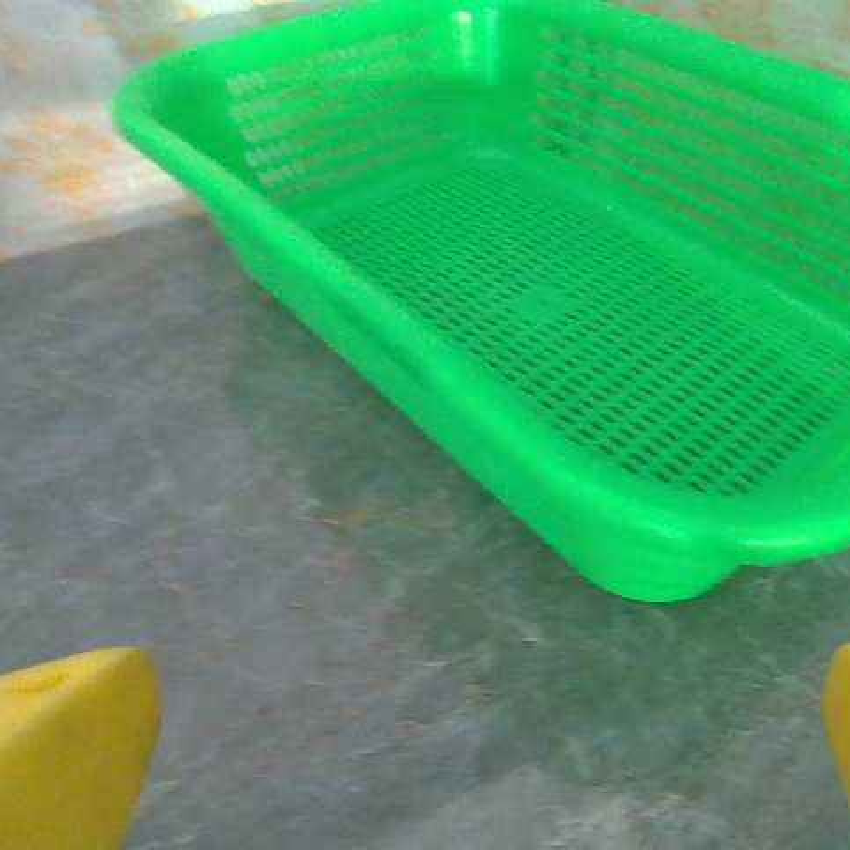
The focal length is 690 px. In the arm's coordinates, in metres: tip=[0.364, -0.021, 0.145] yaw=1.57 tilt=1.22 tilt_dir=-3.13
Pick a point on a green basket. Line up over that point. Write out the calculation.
Green basket: pixel (702, 291)
Where the gripper would land: below the image
Offset right in the image ≈ 0.108 m
Offset up in the image ≈ 0.257 m
Image right, in the arm's axes = (cos(yaw), sin(yaw)) = (cos(1.57), sin(1.57)) = (0.001, 1.000)
Image up, in the arm's axes = (-sin(yaw), cos(yaw)) = (-1.000, 0.001)
Move = offset right · image right + offset up · image up = 0.108 · (0.001, 1.000) + 0.257 · (-1.000, 0.001) = (-0.257, 0.108) m
Target = tip + move = (0.364, -0.021) + (-0.257, 0.108) = (0.107, 0.087) m
Length of the move = √((-0.257)² + 0.108²) = 0.279 m
Lined up before moving (within 0.02 m)? 0.279 ≥ 0.02, so no
